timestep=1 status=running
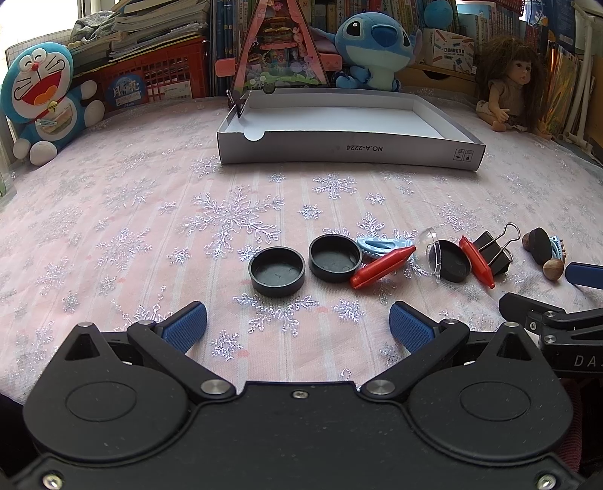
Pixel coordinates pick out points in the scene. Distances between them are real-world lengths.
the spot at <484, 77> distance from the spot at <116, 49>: 79.2cm
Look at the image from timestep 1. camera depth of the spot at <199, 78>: 47.6cm
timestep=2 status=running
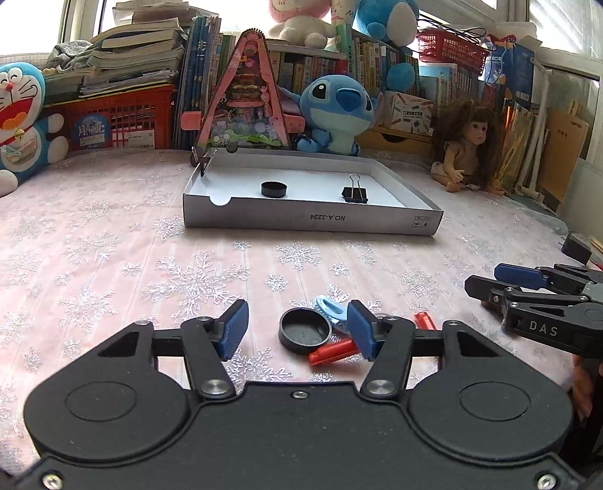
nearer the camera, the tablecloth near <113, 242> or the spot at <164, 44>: the tablecloth near <113, 242>
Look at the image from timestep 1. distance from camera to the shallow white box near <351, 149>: 27.1cm
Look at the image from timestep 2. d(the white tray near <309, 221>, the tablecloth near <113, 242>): 20.2cm
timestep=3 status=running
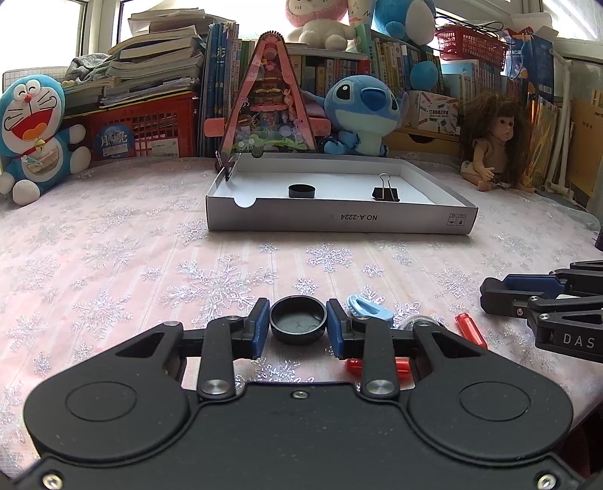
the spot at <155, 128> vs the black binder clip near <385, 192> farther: the spot at <155, 128>
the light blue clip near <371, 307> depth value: 17.5cm
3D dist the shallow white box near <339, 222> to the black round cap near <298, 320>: 13.4cm
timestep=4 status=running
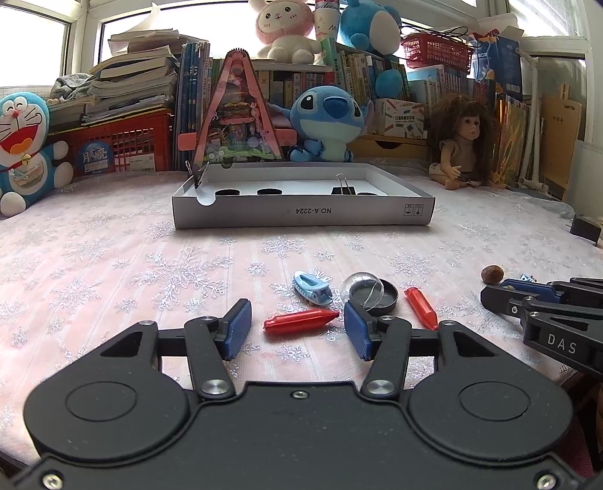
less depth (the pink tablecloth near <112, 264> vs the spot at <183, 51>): the pink tablecloth near <112, 264>
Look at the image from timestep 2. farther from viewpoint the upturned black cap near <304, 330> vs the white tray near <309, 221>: the white tray
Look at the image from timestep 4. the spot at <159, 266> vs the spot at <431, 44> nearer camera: the spot at <159, 266>
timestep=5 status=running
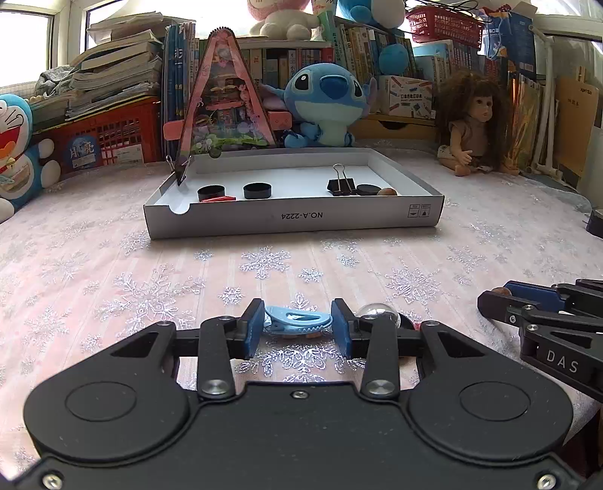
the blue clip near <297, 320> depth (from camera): 15.1cm
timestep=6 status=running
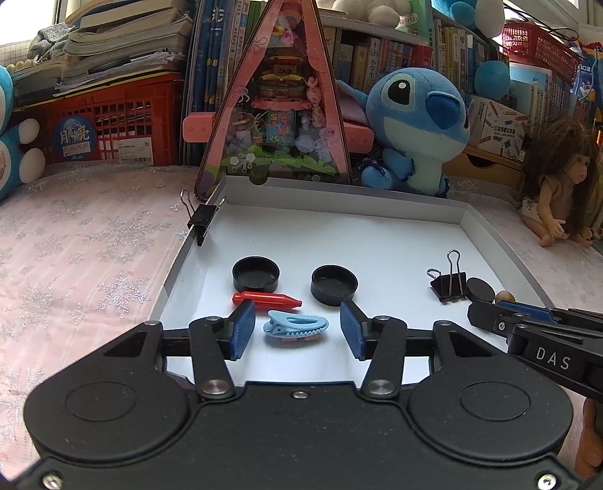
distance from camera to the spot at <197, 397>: 5.7cm
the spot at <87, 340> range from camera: 13.6cm
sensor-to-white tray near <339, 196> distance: 30.4cm
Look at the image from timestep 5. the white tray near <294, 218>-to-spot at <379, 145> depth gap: 30.8cm
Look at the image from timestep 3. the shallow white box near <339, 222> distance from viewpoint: 27.4cm
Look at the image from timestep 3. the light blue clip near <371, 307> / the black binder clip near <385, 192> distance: 23.2cm
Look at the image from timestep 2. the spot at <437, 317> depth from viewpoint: 20.8cm
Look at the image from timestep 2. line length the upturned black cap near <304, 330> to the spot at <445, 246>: 23.3cm
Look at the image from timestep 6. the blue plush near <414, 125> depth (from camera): 28.1cm
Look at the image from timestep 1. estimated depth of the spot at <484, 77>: 45.0cm
